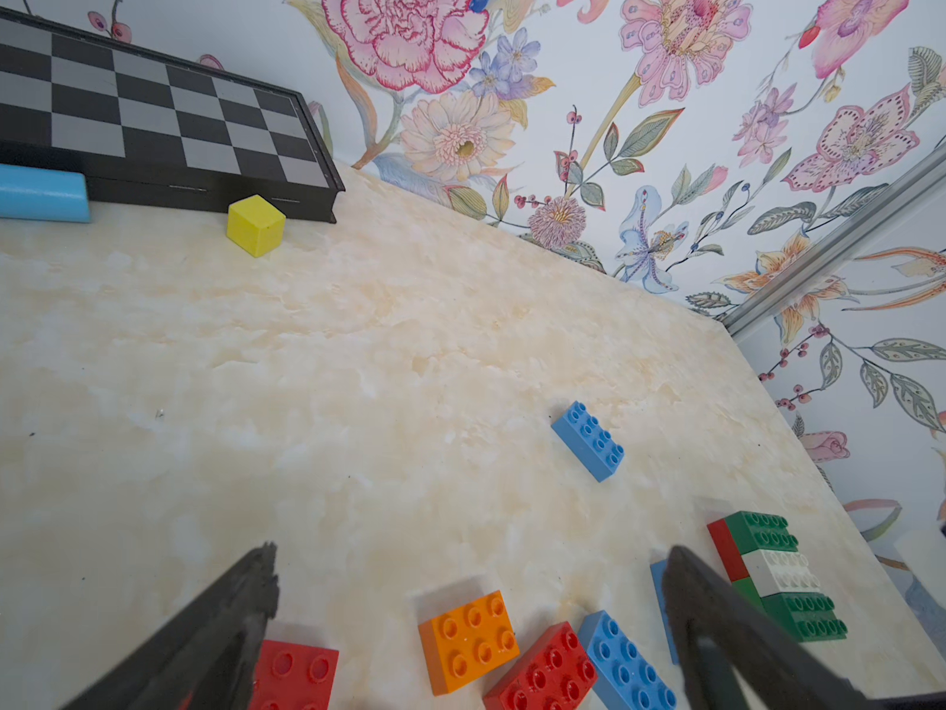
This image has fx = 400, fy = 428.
If they were exactly equal in size, which would fill less of the frame: the orange brick @ (466, 639) or the blue brick @ (589, 439)? Answer: The blue brick.
If pixel rows were numbered from the bottom of the photo upward, which of the orange brick @ (466, 639) or the blue brick @ (589, 439) would sit on a higher-numbered row? Answer: The blue brick.
In the camera image, does the blue brick @ (589, 439) fail to be on the gripper's right? Answer: No.
If y increases upward from the bottom of the image, is the y of the blue brick @ (589, 439) minus the y of the orange brick @ (466, 639) negative or positive? Answer: Positive.
